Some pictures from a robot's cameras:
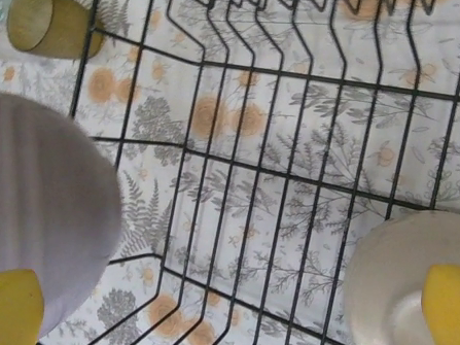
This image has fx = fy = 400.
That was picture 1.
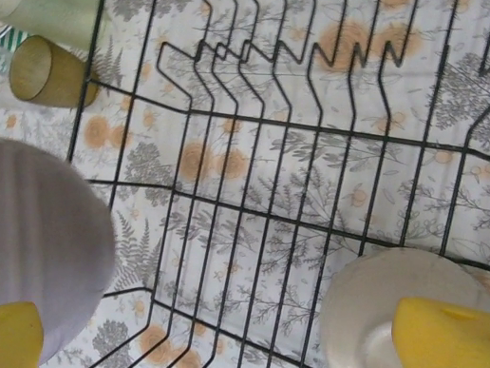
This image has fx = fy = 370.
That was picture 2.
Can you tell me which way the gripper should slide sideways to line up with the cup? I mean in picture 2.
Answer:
left
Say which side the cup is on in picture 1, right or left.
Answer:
left
